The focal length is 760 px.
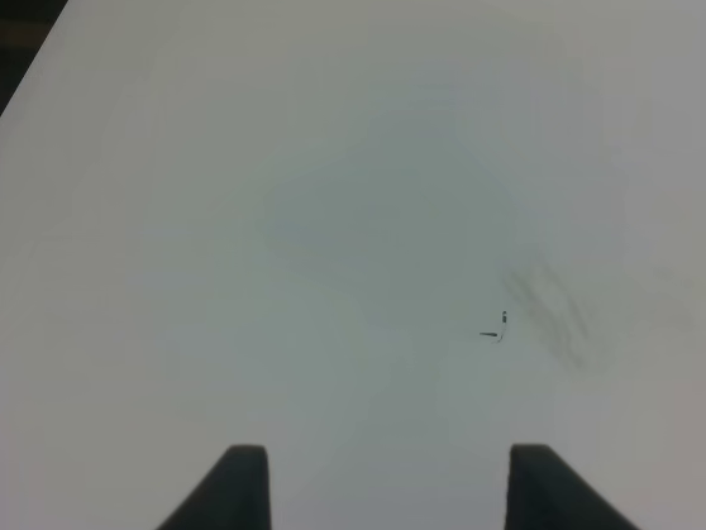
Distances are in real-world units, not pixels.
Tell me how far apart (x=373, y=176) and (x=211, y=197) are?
0.315ft

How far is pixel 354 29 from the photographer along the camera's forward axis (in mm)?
530

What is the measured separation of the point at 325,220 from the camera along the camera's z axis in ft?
1.449

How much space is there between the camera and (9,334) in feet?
1.317

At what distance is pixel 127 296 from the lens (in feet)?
1.360

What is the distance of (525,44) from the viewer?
52.1 centimetres

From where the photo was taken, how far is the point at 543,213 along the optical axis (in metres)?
0.444

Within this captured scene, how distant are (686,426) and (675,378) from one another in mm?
26

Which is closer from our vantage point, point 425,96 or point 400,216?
point 400,216

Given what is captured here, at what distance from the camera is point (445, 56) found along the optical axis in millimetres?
516

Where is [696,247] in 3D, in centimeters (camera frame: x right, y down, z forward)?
(19.4, -1.0, 43.2)

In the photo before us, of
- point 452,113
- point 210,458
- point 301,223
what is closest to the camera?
point 210,458

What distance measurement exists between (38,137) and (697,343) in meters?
0.396

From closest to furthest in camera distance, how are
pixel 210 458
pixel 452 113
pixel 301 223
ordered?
1. pixel 210 458
2. pixel 301 223
3. pixel 452 113

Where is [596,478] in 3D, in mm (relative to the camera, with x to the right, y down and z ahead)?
(116, 102, 361)

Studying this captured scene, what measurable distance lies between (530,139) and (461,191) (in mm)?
61

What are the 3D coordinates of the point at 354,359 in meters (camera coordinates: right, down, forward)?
(0.001, 0.049, 0.394)

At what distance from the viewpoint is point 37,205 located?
1.466 ft

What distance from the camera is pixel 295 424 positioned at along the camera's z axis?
14.78 inches

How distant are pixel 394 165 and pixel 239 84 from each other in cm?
11.8

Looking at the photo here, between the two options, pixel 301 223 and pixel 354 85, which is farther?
pixel 354 85

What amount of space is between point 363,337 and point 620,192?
179 millimetres

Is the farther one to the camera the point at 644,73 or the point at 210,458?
the point at 644,73
